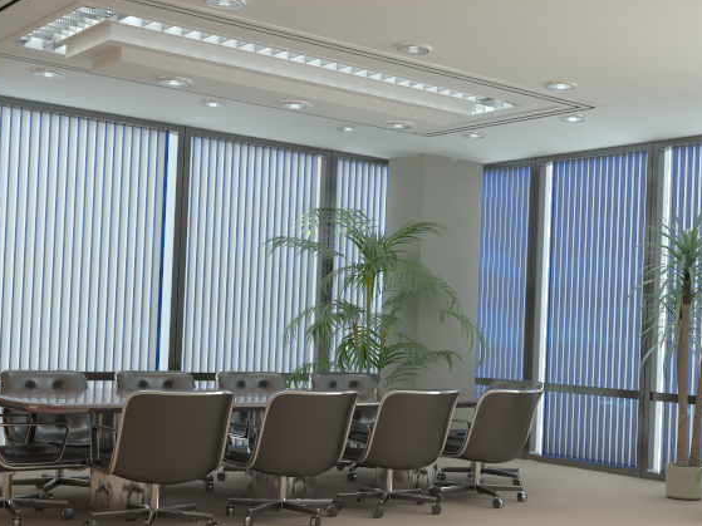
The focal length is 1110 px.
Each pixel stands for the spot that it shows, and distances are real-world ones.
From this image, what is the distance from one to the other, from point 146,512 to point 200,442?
23.2 inches

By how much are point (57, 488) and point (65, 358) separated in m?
1.87

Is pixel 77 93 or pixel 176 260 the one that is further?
pixel 176 260

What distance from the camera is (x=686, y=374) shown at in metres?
8.41

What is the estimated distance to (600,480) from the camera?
9451mm

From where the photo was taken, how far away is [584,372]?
415 inches

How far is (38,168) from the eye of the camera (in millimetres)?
9815

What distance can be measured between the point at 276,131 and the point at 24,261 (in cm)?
250

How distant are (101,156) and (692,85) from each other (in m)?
5.20

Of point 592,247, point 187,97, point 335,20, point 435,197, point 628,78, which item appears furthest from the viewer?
point 435,197

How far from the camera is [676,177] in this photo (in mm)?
9792

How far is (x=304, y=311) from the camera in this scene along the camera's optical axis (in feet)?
36.9

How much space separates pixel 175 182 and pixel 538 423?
4218 millimetres

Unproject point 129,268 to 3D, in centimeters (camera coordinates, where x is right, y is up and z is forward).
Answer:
(-197, -5, 1020)

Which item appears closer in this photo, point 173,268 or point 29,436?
point 29,436

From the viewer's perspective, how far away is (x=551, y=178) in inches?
435

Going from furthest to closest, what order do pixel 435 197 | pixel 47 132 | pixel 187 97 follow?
pixel 435 197 → pixel 47 132 → pixel 187 97

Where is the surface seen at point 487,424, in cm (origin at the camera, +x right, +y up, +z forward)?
(97, -115, 777)

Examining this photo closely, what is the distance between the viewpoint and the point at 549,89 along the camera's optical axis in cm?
805

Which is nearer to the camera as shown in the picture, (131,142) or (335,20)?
(335,20)

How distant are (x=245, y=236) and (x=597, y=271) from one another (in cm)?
340

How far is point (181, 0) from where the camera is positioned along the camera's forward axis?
6.41 m

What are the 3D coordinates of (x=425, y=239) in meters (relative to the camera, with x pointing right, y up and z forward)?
(0.75, 0.24, 11.18)
